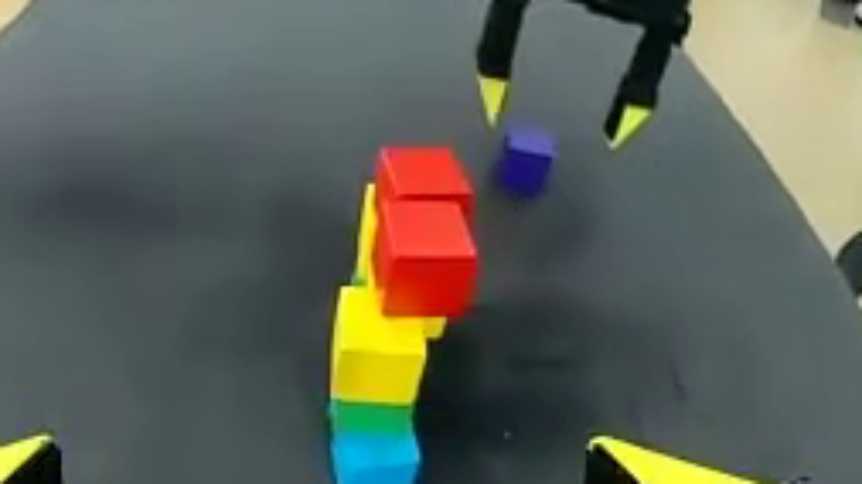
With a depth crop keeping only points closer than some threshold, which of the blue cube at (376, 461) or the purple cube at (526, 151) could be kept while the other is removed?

the blue cube

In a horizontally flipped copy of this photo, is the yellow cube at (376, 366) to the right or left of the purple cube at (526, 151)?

right

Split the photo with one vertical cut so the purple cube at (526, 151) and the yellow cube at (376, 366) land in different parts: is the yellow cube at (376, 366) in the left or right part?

left

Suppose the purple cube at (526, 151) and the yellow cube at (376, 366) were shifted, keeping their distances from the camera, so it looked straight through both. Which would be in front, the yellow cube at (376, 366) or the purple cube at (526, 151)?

the yellow cube

